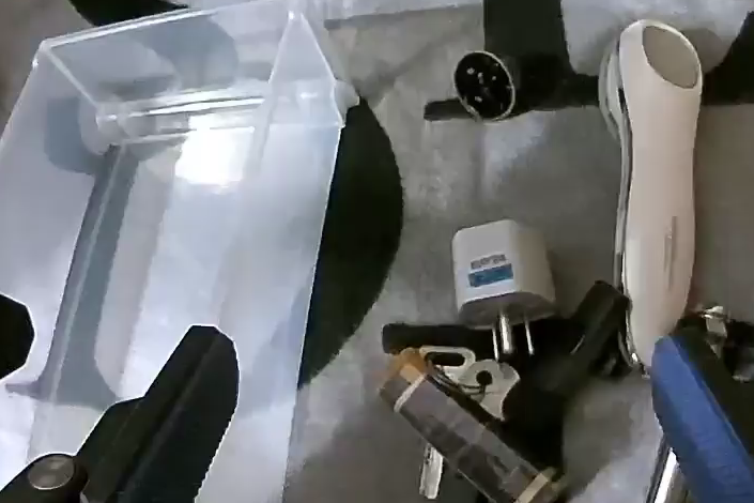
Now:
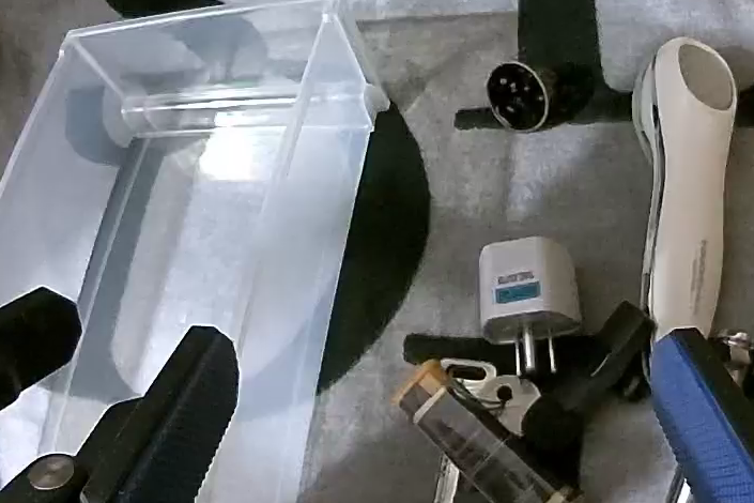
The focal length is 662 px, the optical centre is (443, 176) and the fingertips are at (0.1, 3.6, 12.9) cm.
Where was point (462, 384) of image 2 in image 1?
[442, 371]
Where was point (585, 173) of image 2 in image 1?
[555, 158]
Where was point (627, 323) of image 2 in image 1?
[601, 302]
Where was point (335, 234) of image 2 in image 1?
[309, 231]
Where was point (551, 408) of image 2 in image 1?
[531, 390]
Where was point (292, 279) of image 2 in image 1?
[269, 277]
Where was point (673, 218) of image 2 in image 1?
[643, 197]
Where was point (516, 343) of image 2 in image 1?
[492, 327]
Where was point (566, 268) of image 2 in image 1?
[538, 250]
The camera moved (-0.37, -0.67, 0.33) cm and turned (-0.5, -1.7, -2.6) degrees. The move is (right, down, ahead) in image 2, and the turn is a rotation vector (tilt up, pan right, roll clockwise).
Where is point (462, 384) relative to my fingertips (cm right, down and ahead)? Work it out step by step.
Same point in image 1: (442, 371)
Lens distortion: too large to triangulate
Depth by eye ≈ 23.8 cm
Right of the camera ≈ 0.7 cm
Down from the camera ≈ 7.7 cm
Offset = (right, down, depth) - fingertips = (0.7, 7.7, 23.8) - (0.1, 3.6, 12.9) = (0.6, 4.1, 10.9) cm
If I closed now, would that point be between the fingertips? no
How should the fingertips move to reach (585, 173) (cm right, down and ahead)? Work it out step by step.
Same point in image 1: (555, 158)
Lens distortion: too large to triangulate
Depth by eye ≈ 28.3 cm
Right of the camera = (x - centre x) * depth / focal length = (585 - 443) * 28.3 / 662 = 6.1 cm
Down from the camera = (y - centre y) * depth / focal length = (173 - 176) * 28.3 / 662 = -0.1 cm
Offset = (right, down, depth) - fingertips = (6.1, -0.1, 28.3) - (0.1, 3.6, 12.9) = (6.0, -3.7, 15.4) cm
If I closed now, would that point be between the fingertips? no
